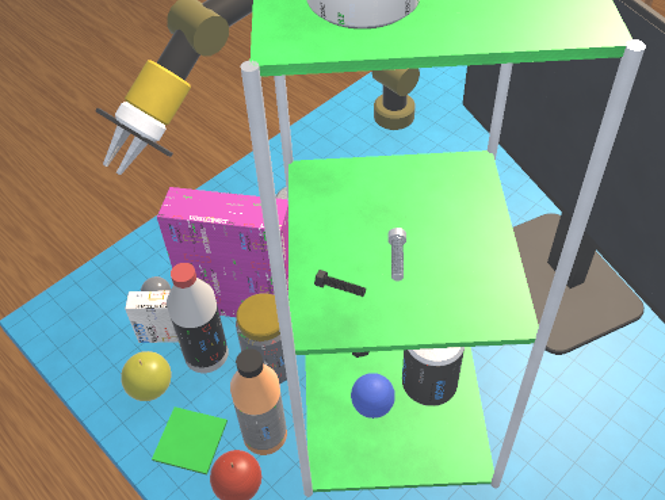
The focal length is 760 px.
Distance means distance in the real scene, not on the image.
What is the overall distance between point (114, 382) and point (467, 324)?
0.56 metres

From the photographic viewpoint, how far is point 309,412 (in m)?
1.01

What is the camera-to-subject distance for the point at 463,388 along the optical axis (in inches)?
40.34

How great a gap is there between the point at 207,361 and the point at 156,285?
14.7 cm

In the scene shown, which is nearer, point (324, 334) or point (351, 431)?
point (324, 334)

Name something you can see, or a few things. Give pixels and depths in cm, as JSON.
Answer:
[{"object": "tile", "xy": [190, 441], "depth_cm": 99.1}, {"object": "ball", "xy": [373, 396], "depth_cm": 96.2}, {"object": "bolt", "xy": [337, 283], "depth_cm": 72.7}]

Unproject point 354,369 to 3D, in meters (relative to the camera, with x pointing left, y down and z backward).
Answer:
(-0.029, 0.162, -1.047)

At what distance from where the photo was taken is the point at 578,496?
3.080ft

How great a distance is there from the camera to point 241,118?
269.1cm

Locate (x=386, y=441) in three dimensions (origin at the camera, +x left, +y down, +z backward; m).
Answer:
(-0.069, 0.242, -0.981)

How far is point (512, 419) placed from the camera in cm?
81.3

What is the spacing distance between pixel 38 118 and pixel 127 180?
509 millimetres

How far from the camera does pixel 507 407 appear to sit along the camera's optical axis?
1.01m

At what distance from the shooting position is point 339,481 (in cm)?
95.0

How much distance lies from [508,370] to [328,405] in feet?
0.82

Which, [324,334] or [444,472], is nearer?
[324,334]

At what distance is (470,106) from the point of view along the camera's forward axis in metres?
1.17
